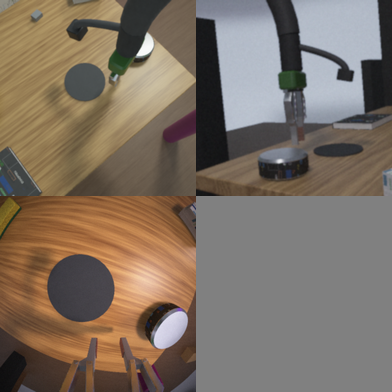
Say the depth of the can at pixel (166, 325). In inches, please. Answer: 4.8
Tell me the distance from the viewpoint to the coaster at pixel (80, 288). In inches, please. Answer: 5.6
Give the 3D distance separating the can at pixel (166, 325) and the coaster at pixel (80, 288). In inches, please. Answer: 5.6
Looking at this photo, would you say the spot at pixel (121, 387) is nearer to the camera than the spot at pixel (100, 320)? Answer: No.
If I'm looking through this camera, how far away is the spot at pixel (140, 347) in inches? Answer: 6.9
The spot at pixel (150, 302) — depth in inches? Answer: 5.9
